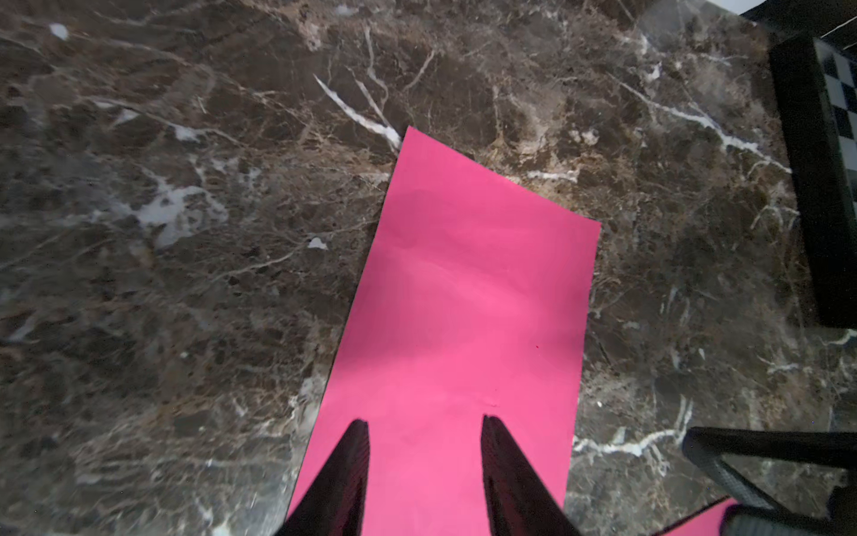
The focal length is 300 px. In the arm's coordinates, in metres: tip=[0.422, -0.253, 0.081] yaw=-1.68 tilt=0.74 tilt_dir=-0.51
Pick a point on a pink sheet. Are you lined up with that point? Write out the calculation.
Pink sheet: at (462, 343)
Spot straight below the gripper: (381, 392)
Gap right in the image ≈ 0.046 m
Gap up in the image ≈ 0.021 m
Image right, in the arm's axes = (cos(yaw), sin(yaw)) = (cos(-1.68), sin(-1.68)) = (-0.109, -0.994)
Image up, in the arm's axes = (-sin(yaw), cos(yaw)) = (0.994, -0.109)
Move = gap right · image right + gap up · image up = 0.046 · (-0.109, -0.994) + 0.021 · (0.994, -0.109) = (0.016, -0.048) m
New position = tip + move = (0.422, -0.253) + (0.016, -0.048) = (0.438, -0.301) m
Distance to move = √(0.016² + (-0.048)²) = 0.051 m
Lined up (within 0.02 m)? 0.051 ≥ 0.02, so no
